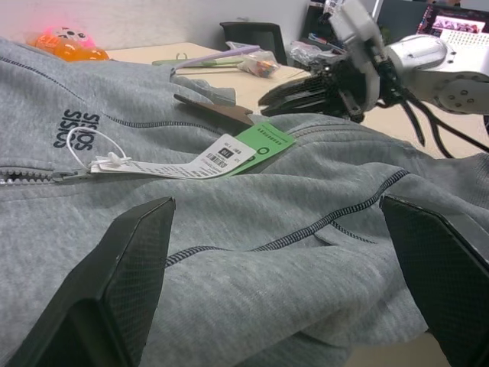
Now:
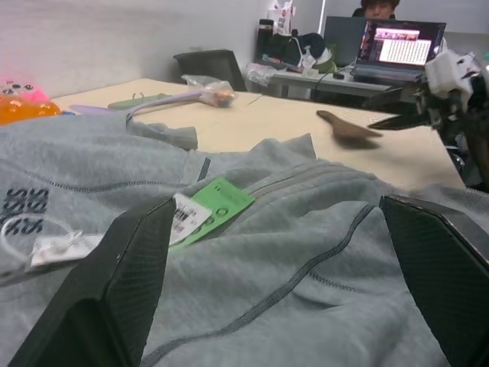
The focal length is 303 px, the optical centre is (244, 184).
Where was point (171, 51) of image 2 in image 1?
[218, 19]
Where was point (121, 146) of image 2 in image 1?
[165, 91]
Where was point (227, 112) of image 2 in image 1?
[267, 81]
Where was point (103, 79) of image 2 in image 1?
[150, 38]
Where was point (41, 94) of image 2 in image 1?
[92, 43]
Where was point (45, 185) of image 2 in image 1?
[96, 112]
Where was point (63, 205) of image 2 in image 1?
[111, 131]
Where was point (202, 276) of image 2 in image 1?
[233, 204]
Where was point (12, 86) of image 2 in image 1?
[67, 33]
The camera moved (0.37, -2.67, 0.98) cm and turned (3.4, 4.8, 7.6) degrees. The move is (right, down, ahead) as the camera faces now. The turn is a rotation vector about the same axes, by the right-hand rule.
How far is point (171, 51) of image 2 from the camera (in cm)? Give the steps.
In image 1: (218, 19)
Lens distortion: small
With the camera's turn undone = (218, 19) rotated by (-3.4, -4.8, -7.6) degrees = (173, 46)
Parallax in y = 46 - 51 = -5 px, too small to triangulate
Depth by eye ≈ 89.3 cm
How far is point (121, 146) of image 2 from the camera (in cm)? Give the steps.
In image 1: (165, 91)
Lens distortion: small
With the camera's turn undone = (165, 91) rotated by (-3.4, -4.8, -7.6) degrees = (128, 121)
Parallax in y = 121 - 146 = -25 px
Pixels from centre = 121 - 184 = -63 px
Depth = (focal length × move down - pixels from centre × move ahead) / parallax = (303 × (-2.67) - (-63) × 0.98) / (-25) = (-809.01 - (-61.74)) / (-25) = -747.27 / (-25) = 29.9 cm
